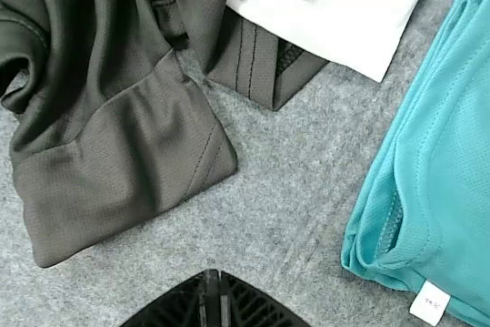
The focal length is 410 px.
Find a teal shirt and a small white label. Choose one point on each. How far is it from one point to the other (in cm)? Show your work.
Teal shirt: at (444, 214), depth ≈ 17.8 cm
Small white label: at (430, 304), depth ≈ 18.6 cm
Gap across the image ≈ 4.0 cm
Depth gap = 18.6 - 17.8 = 0.8 cm
Straight-line distance = √(gap across the image² + depth gap²) = √(4.0² + 0.8²) = 4.1 cm
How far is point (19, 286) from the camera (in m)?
0.213
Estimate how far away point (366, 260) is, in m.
0.182
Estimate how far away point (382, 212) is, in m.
0.181
